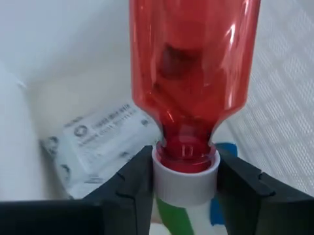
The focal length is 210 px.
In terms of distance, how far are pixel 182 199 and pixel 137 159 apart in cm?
2.4

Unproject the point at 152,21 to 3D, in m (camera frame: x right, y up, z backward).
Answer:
(-0.002, 0.031, -0.068)

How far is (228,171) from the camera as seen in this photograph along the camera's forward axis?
0.079 meters

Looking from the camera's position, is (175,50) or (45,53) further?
(45,53)

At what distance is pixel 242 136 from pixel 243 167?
23.5 centimetres

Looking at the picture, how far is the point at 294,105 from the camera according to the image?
0.664 ft

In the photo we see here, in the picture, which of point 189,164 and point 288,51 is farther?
point 288,51

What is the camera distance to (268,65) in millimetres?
216

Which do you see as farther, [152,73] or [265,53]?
[265,53]

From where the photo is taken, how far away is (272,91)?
0.222 m

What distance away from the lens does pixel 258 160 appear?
0.279 m

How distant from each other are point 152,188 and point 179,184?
17 mm

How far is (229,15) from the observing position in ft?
0.208

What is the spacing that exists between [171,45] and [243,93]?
32 millimetres

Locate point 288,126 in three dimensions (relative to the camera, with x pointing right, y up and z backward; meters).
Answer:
(0.139, -0.010, -0.217)

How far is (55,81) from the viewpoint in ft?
1.056

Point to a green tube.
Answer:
(171,212)

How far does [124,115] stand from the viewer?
289 millimetres
